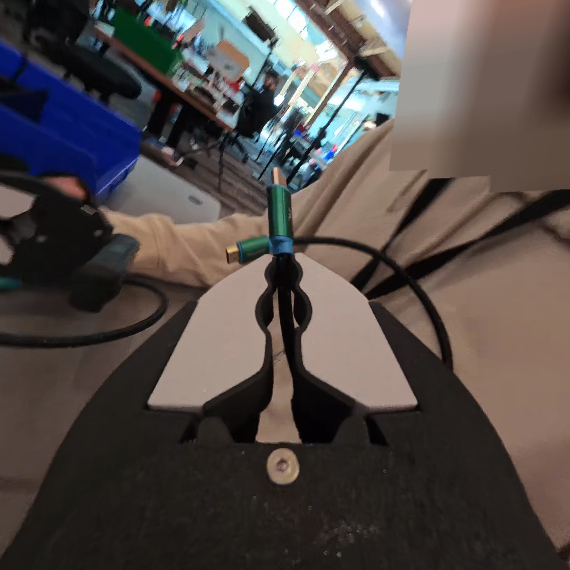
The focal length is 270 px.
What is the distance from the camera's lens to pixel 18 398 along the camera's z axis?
0.713 ft

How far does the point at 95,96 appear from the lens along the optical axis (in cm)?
201.1

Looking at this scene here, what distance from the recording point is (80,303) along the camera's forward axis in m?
0.21

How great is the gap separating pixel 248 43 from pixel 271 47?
3551 millimetres

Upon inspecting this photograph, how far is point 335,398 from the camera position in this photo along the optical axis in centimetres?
6.6

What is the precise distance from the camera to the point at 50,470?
53 millimetres

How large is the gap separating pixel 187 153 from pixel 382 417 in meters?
3.31

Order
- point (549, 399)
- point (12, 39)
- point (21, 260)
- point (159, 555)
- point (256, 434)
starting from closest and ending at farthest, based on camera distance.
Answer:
point (159, 555), point (549, 399), point (21, 260), point (256, 434), point (12, 39)

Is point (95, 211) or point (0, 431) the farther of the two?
point (95, 211)

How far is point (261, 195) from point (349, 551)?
3741mm

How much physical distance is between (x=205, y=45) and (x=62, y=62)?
14.989 ft

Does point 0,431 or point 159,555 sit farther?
point 0,431

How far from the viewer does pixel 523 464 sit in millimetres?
171

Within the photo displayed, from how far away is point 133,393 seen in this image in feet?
0.22

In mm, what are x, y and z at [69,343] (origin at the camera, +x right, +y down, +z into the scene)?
(-174, 47, 222)

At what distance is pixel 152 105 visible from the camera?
3.35 meters

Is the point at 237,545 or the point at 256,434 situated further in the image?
the point at 256,434

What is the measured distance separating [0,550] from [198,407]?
222 mm

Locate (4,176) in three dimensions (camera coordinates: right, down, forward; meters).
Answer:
(-0.216, -0.084, 0.209)

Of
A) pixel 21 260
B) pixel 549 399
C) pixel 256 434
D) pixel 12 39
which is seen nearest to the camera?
pixel 549 399

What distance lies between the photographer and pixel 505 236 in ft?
0.69

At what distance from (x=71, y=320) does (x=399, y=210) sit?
1.175 feet

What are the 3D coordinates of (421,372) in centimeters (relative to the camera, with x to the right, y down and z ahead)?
(3.5, 2.3, 7.1)
